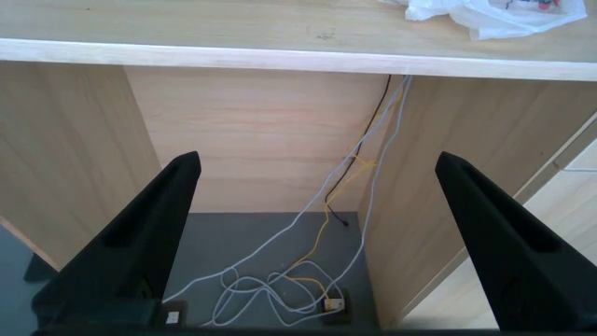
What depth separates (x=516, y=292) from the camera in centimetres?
8.5

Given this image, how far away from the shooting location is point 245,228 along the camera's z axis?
1201mm

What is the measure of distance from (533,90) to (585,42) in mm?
134

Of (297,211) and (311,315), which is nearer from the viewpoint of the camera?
(311,315)

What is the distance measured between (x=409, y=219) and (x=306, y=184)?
16.77 inches

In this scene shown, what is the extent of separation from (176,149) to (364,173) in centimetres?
63.7

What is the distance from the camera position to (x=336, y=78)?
815 mm

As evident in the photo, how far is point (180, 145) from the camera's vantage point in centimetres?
96.4

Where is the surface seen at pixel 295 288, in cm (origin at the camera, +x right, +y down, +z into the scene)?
(-0.3, 39.3, 106.9)

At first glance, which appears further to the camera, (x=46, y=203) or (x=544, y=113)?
(x=46, y=203)

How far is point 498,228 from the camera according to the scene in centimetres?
9.2

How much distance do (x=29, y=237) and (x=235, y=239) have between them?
697 mm

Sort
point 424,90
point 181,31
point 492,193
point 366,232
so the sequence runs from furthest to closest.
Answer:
point 366,232 → point 424,90 → point 181,31 → point 492,193

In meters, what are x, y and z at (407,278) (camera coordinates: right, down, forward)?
(0.300, 0.276, 0.825)

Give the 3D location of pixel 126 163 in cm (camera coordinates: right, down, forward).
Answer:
(-44.7, -3.3, 80.5)

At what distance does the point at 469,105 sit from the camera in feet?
1.86

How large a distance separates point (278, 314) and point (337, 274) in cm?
24.6

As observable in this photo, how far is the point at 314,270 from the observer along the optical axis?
111.1cm

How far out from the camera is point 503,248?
90mm

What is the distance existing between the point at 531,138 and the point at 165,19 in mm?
497

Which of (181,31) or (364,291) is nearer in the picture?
(181,31)

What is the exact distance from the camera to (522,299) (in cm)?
8.2

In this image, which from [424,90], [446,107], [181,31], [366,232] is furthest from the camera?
[366,232]
